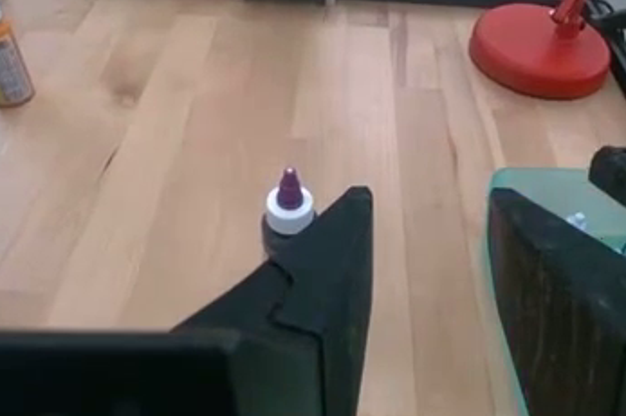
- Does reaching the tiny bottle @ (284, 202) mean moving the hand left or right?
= left
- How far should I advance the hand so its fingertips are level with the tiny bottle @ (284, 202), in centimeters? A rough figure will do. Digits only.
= 20
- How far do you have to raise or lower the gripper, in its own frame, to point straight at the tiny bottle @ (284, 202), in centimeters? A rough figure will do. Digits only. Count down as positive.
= 10
